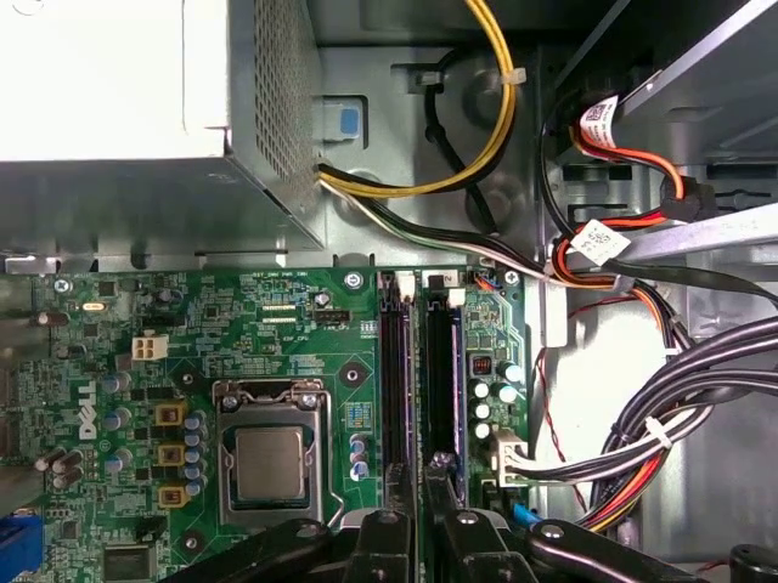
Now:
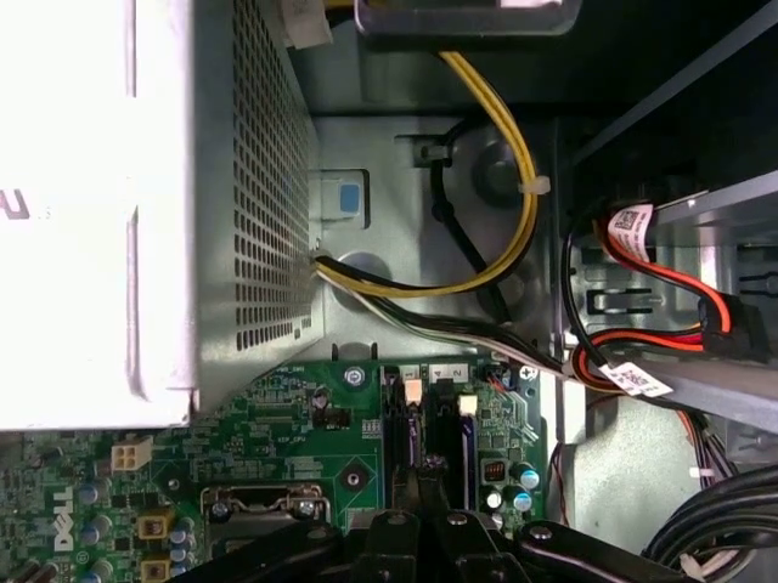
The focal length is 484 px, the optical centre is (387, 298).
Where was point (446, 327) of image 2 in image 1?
[438, 234]
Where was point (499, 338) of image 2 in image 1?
[486, 244]
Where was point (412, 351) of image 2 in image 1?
[407, 260]
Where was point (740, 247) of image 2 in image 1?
[710, 166]
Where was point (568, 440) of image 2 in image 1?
[551, 344]
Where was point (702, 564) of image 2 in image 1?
[664, 424]
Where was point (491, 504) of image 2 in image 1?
[478, 394]
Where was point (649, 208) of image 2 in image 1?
[615, 99]
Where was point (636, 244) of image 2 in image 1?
[604, 133]
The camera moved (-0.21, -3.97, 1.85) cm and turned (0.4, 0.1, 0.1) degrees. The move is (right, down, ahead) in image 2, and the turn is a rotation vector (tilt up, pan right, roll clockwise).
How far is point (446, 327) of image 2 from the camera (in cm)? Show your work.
Match in image 1: (438, 234)
Lens distortion: small
Corrected for the turn = (438, 234) rotated by (-0.4, -0.1, -0.1) degrees = (437, 237)
Parallax in y = 237 − 327 = -90 px
Pixels from centre = 237 − 298 = -61 px
Depth = (focal length × move down − pixels from centre × move ahead) / parallax = (484 × (-3.97) − (-61) × 1.85) / (-90) = (-1921.48 − (-112.85)) / (-90) = -1808.63 / (-90) = 20.1 cm
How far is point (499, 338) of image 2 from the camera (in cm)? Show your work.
Match in image 1: (486, 244)
Lens distortion: small
Corrected for the turn = (486, 244) rotated by (-0.4, -0.1, -0.1) degrees = (485, 247)
Parallax in y = 247 − 338 = -91 px
Pixels from centre = 247 − 298 = -51 px
Depth = (focal length × move down − pixels from centre × move ahead) / parallax = (484 × (-3.97) − (-51) × 1.85) / (-91) = (-1921.48 − (-94.35)) / (-91) = -1827.13 / (-91) = 20.1 cm
